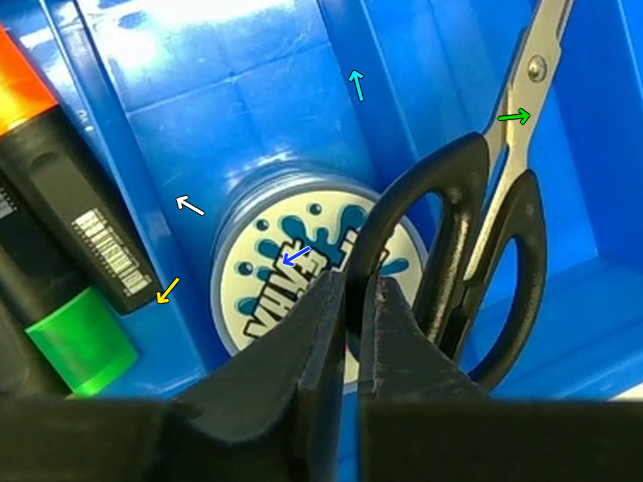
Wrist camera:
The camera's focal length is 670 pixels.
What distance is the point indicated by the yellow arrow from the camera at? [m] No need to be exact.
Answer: roughly 0.25 m
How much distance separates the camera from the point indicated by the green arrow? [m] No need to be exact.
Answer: roughly 0.17 m
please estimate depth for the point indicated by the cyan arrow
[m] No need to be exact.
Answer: roughly 0.23 m
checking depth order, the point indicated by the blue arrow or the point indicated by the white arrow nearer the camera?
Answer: the point indicated by the blue arrow
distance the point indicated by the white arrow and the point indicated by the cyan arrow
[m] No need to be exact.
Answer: roughly 0.08 m
